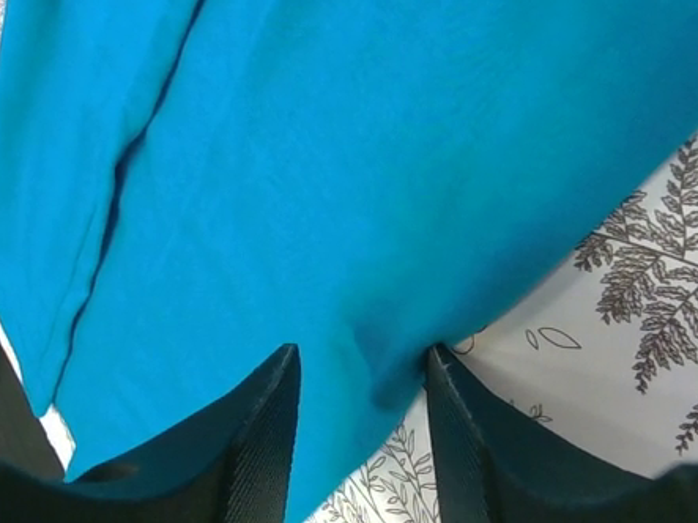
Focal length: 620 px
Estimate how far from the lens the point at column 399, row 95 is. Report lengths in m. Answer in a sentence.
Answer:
I'd estimate 0.139 meters.
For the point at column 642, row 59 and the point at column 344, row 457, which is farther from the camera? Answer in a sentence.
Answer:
That would be the point at column 344, row 457.
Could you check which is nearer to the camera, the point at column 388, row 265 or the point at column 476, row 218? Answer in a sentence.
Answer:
It looks like the point at column 476, row 218 is nearer.
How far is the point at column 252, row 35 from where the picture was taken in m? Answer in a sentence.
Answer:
It's roughly 0.171 meters from the lens.
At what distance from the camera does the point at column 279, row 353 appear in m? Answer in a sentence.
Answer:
It's roughly 0.135 meters from the lens.
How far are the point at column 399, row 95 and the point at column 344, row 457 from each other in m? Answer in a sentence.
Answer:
That's roughly 0.100 meters.
